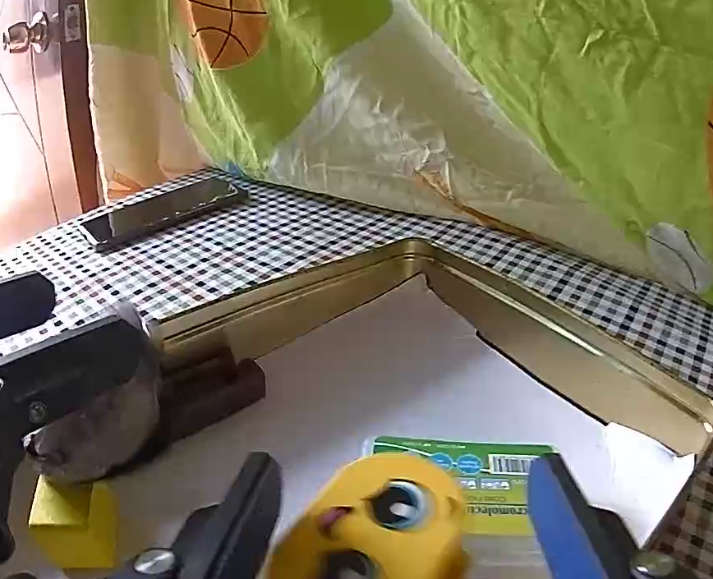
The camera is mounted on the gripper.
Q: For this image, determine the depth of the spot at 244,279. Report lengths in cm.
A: 34.9cm
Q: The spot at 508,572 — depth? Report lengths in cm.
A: 13.5cm
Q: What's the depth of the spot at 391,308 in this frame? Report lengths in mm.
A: 285mm
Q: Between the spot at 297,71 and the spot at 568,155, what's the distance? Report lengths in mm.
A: 244mm
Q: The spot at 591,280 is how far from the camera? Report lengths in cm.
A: 34.6cm
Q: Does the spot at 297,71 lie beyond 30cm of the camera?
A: yes
